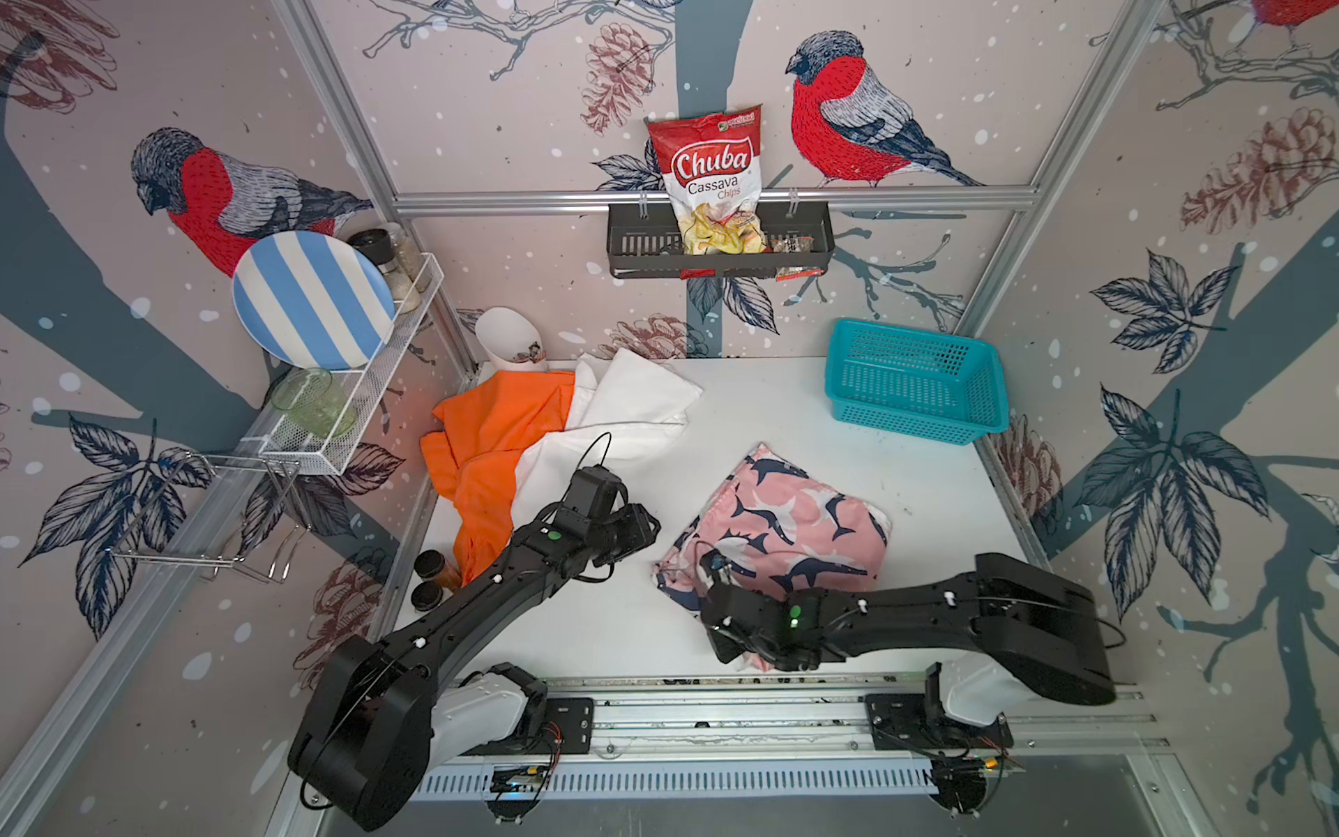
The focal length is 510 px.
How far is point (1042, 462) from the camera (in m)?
0.976
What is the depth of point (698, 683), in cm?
81.4
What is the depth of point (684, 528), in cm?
95.7
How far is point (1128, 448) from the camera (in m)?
0.788
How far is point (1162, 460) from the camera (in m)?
0.732
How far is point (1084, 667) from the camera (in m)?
0.431
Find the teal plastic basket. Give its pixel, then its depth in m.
(938, 385), 1.179 m
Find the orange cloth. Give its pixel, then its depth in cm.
(481, 435), 107.5 cm
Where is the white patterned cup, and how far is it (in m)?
(511, 342), 1.123 m
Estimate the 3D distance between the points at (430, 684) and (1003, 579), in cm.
50.5
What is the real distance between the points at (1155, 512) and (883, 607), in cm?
53.0
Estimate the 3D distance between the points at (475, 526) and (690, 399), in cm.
51.1
